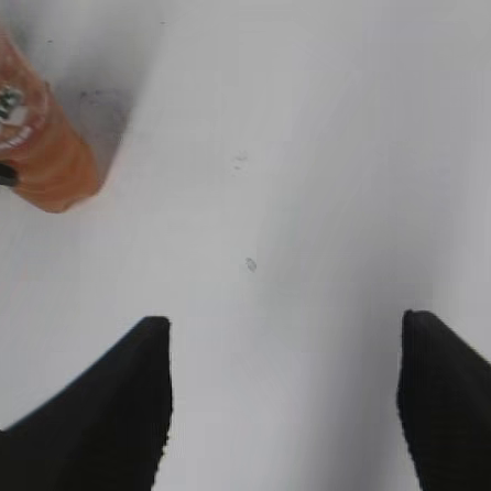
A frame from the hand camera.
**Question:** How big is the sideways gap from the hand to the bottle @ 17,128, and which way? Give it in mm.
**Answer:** Looks like 143 mm to the left.

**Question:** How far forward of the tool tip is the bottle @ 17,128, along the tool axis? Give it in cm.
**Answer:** The bottle @ 17,128: 19.8 cm.

